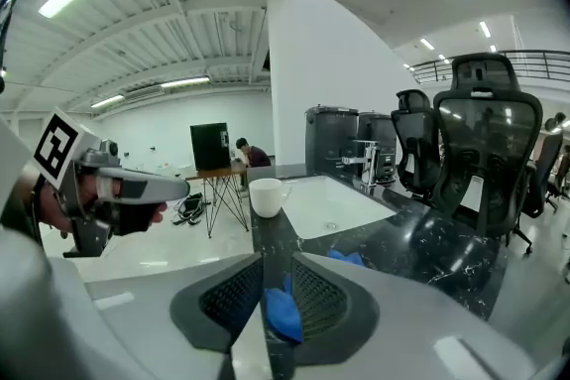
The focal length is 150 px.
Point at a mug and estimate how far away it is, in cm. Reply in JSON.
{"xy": [268, 192], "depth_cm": 32.4}
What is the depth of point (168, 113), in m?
3.501
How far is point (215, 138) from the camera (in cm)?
148.4
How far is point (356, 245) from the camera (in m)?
0.246
